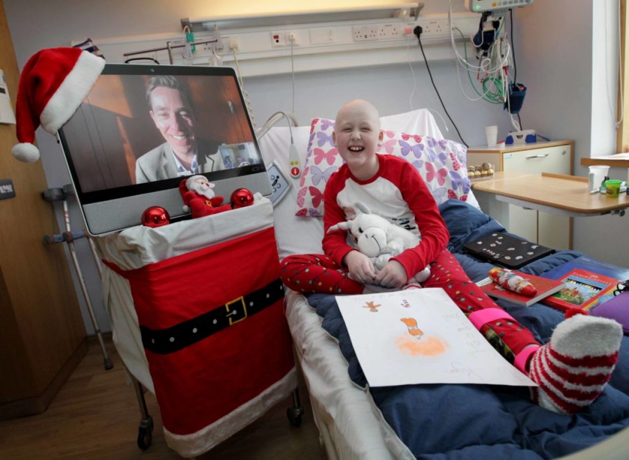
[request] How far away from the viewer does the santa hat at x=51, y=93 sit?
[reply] About 126.4 cm.
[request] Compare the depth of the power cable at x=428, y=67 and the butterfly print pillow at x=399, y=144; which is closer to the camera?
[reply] That would be the butterfly print pillow.
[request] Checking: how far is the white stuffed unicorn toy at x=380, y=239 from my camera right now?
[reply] Maybe 144.9 cm.
